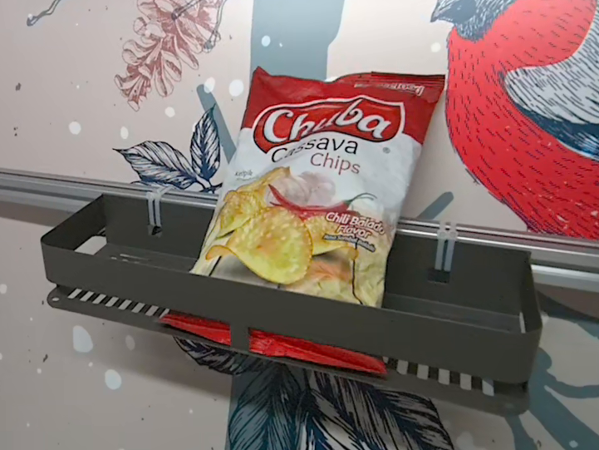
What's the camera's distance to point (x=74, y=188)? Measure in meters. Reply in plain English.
Point (x=74, y=188) is at a depth of 0.598 m.
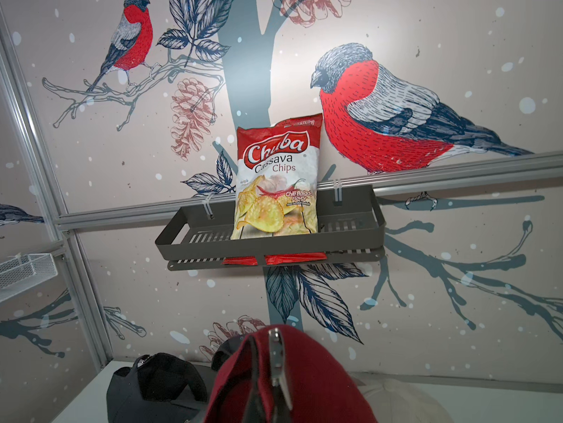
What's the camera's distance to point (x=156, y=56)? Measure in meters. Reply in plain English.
Point (x=156, y=56) is at a depth of 0.509 m.
